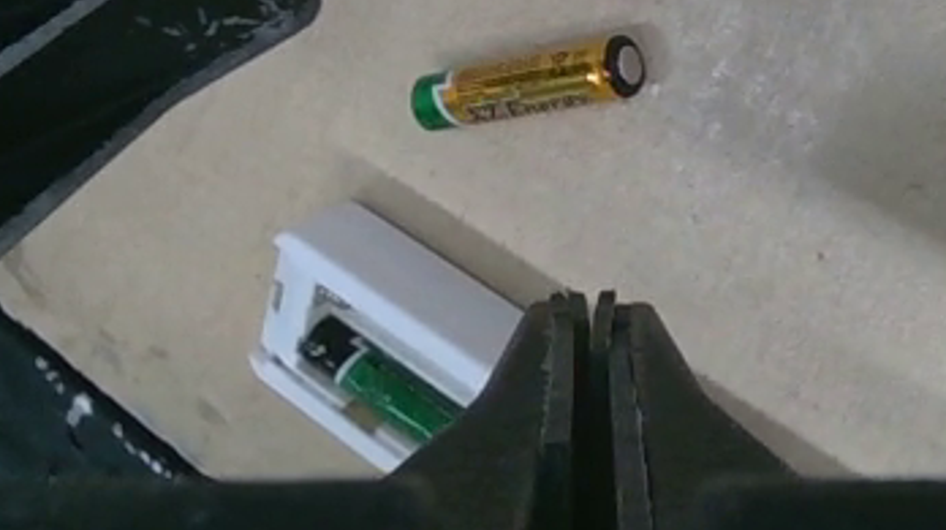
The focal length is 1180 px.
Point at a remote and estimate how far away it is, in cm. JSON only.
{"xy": [373, 332], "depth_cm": 21.4}
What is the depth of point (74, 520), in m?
0.033
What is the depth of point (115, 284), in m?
0.280
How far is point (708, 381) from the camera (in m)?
0.201
